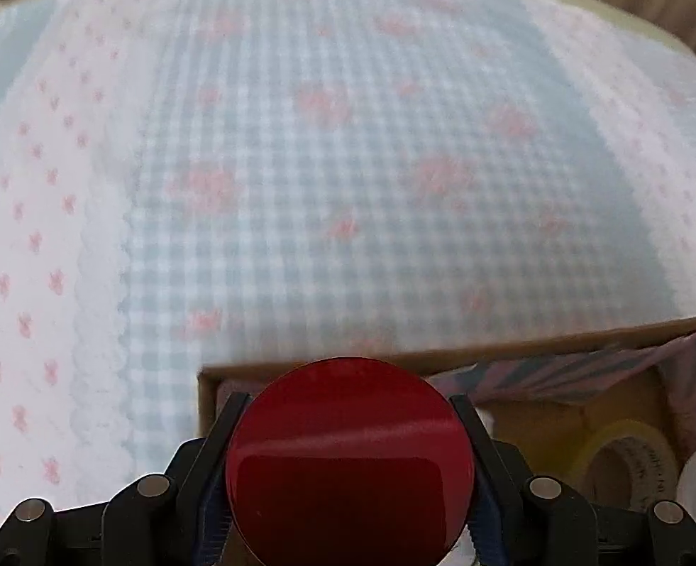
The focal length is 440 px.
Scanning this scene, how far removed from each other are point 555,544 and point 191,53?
39.9 centimetres

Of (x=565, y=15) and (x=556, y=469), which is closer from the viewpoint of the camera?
(x=556, y=469)

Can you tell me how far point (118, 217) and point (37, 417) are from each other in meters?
0.133

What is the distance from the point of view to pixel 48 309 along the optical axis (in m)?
0.217

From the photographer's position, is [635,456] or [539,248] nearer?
[635,456]

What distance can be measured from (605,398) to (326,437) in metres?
0.242

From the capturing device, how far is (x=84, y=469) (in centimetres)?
18.4

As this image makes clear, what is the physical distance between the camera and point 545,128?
1.116 ft

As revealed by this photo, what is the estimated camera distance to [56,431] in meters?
0.189

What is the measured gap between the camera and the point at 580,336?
156 mm

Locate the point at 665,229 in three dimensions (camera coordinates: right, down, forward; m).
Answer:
(0.284, -0.051, 0.315)

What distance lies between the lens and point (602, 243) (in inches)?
11.56

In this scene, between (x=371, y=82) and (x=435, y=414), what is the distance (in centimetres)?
31.4

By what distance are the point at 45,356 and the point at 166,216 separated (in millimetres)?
114

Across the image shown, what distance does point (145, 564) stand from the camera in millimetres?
51

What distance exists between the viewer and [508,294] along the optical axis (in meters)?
0.263

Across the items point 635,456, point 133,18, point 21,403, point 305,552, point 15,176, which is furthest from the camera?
point 133,18

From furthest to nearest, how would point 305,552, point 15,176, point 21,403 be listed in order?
point 15,176, point 21,403, point 305,552

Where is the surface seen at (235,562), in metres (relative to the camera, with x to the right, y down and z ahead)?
(-0.042, 0.103, 0.134)

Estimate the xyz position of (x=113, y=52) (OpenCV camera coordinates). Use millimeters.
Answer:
(-216, -215, 321)

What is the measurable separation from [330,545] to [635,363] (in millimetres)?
198

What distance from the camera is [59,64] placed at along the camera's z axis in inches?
12.20
